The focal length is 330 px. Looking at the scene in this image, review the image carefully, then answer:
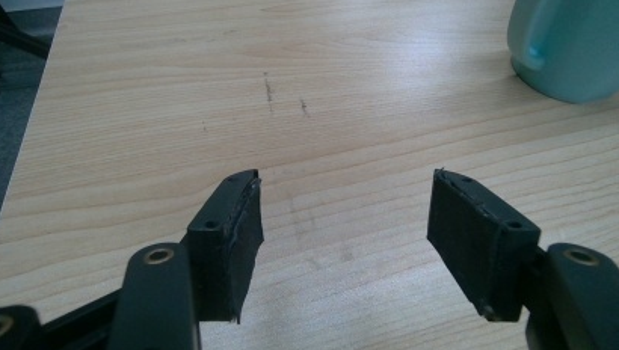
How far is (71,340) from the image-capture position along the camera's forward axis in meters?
0.061

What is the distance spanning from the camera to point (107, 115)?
0.205 metres

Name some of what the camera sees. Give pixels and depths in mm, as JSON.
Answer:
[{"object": "mug", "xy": [577, 42], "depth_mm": 186}]

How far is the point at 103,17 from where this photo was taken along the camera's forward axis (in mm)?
263

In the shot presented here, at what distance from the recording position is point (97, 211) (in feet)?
0.552

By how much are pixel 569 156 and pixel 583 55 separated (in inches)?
2.34

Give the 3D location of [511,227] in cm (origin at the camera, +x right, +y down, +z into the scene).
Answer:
(4.5, 1.2, 7.2)

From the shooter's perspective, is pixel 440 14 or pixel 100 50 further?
pixel 440 14

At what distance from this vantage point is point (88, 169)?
182mm

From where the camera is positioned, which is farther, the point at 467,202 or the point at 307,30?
the point at 307,30

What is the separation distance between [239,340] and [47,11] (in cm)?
155.9

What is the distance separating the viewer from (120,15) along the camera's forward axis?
26.5 cm

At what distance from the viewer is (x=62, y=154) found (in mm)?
188

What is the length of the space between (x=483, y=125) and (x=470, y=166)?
0.036 meters

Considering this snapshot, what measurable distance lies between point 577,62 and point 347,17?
16.2 cm

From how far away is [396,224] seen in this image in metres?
0.167

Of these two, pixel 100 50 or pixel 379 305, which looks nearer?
pixel 379 305

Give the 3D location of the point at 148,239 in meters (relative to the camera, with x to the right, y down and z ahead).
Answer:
(-0.079, 0.032, 0.161)
